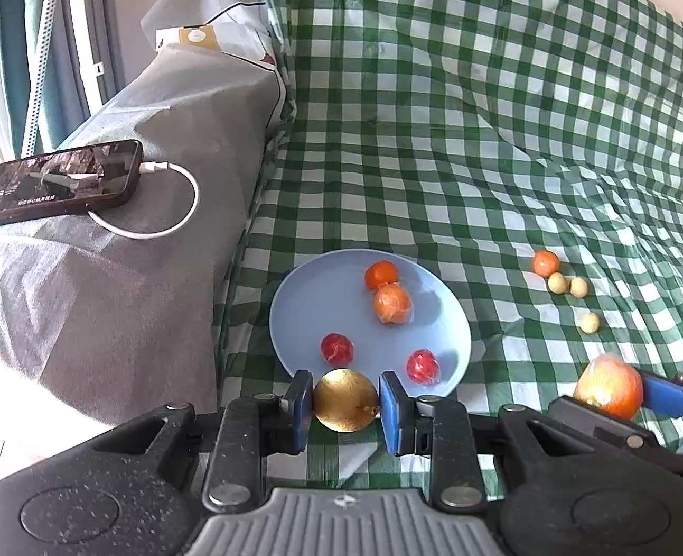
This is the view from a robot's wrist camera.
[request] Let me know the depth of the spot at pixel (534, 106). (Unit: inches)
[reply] 24.9 inches or so.
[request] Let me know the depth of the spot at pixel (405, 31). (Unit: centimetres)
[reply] It's 56.4 centimetres away.
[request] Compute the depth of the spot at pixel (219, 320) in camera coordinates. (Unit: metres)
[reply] The depth is 0.360 metres.
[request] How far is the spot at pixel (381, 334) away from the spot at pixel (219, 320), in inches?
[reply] Somewhere around 6.2 inches.
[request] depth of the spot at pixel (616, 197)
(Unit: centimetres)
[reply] That's 61.1 centimetres.
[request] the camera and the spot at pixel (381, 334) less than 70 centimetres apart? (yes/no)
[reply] yes
